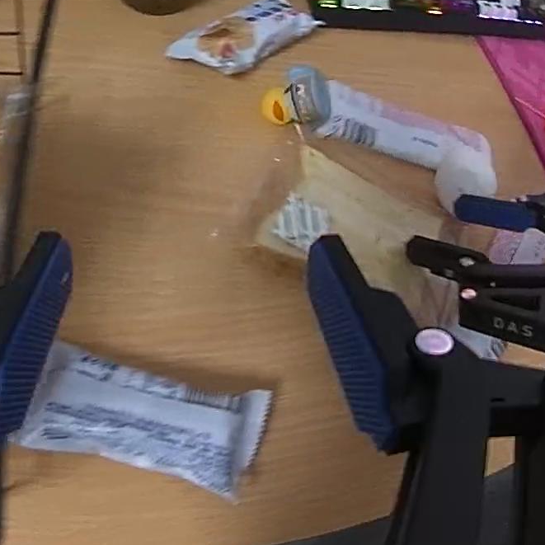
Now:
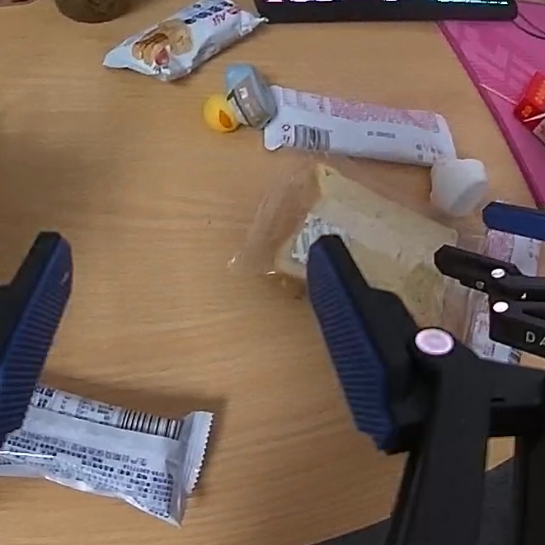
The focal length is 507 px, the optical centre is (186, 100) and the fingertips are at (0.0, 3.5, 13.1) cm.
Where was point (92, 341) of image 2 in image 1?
[153, 320]
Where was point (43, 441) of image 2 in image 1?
[108, 414]
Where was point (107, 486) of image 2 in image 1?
[168, 461]
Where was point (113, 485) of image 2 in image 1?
[175, 459]
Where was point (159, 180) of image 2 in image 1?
[218, 167]
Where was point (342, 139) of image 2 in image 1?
[388, 140]
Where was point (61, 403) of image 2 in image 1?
[127, 377]
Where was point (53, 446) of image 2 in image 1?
[118, 419]
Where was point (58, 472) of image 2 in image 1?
[119, 446]
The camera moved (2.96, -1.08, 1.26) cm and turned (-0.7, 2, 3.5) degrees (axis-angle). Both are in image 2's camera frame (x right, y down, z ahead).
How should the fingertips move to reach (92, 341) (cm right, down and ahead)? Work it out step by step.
Same point in image 1: (153, 320)
Lens distortion: too large to triangulate
Depth by eye ~ 23.6 cm
Right of the camera ~ -4.8 cm
Down from the camera ~ 12.4 cm
Offset = (right, down, depth) - fingertips = (-4.8, 12.4, 23.6) - (0.0, 3.5, 13.1) = (-4.8, 8.9, 10.5) cm
Between the fingers? no
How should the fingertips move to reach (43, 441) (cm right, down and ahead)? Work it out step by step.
Same point in image 1: (108, 414)
Lens distortion: too large to triangulate
Depth by eye ~ 17.8 cm
Right of the camera ~ -6.2 cm
Down from the camera ~ 14.9 cm
Offset = (right, down, depth) - fingertips = (-6.2, 14.9, 17.8) - (0.0, 3.5, 13.1) = (-6.2, 11.4, 4.7) cm
Between the fingers? no
